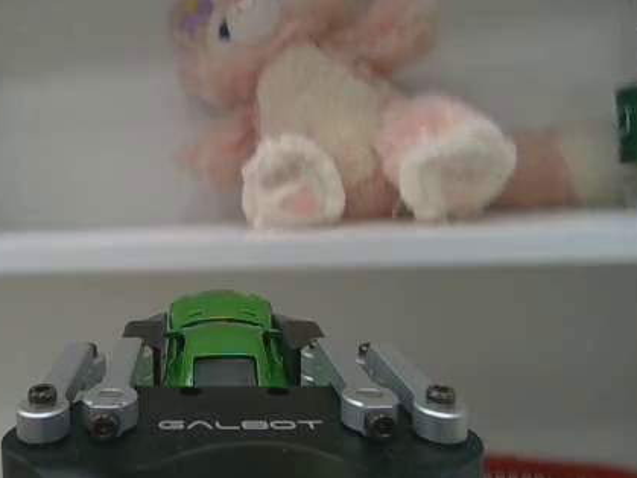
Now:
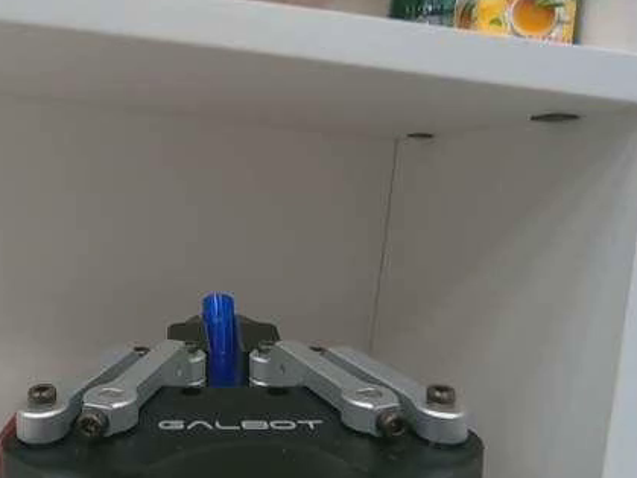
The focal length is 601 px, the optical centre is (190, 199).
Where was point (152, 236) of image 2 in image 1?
[429, 329]
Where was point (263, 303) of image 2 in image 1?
[534, 375]
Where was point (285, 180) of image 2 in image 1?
[536, 271]
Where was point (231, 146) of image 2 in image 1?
hidden
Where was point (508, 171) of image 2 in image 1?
out of view
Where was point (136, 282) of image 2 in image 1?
[421, 367]
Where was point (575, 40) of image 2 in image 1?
out of view
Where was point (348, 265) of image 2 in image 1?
[609, 337]
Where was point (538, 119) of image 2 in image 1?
out of view
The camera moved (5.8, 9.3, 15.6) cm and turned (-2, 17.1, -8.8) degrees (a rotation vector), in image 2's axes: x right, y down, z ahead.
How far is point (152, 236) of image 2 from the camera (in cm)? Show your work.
Match in image 1: (429, 329)
Lens distortion: small
Corrected for the turn = (429, 329) rotated by (2, -17.1, 8.8) degrees = (219, 319)
Shift in y = 319 - 236 = 83 px
Pixels from centre = 319 - 199 = 120 px
Depth = (focal length * move down - pixels from centre * move ahead) / shift = (601 * 9.3 - 120 * 15.6) / 83 = (5589.3 - 1872) / 83 = 3717.3 / 83 = 44.8 cm
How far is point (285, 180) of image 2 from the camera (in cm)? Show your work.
Match in image 1: (536, 271)
Lens distortion: small
Corrected for the turn = (536, 271) rotated by (2, -17.1, 8.8) degrees = (315, 276)
Shift in y = 276 - 180 = 96 px
Pixels from centre = 276 - 199 = 77 px
Depth = (focal length * move down - pixels from centre * move ahead) / shift = (601 * 9.3 - 77 * 15.6) / 96 = (5589.3 - 1201.2) / 96 = 4388.1 / 96 = 45.7 cm
